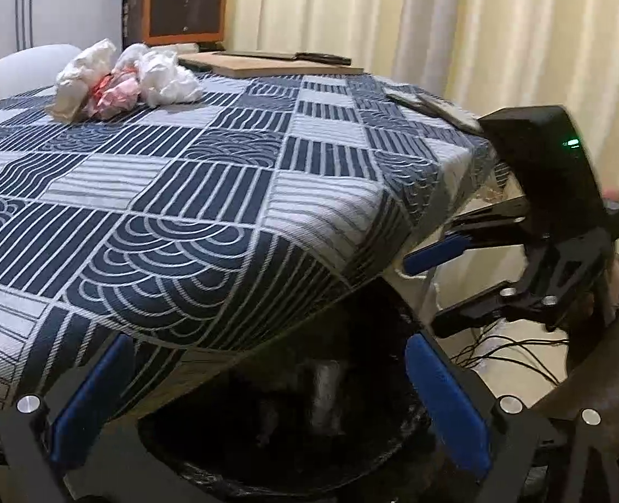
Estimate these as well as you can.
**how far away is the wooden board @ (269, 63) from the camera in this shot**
around 553 millimeters

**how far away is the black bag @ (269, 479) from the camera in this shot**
around 172 millimeters

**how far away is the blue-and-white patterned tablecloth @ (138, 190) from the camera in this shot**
around 188 millimeters

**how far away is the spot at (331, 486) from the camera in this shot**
around 176 millimeters

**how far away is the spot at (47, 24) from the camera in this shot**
around 883 millimeters

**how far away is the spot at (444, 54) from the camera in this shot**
around 819 millimeters

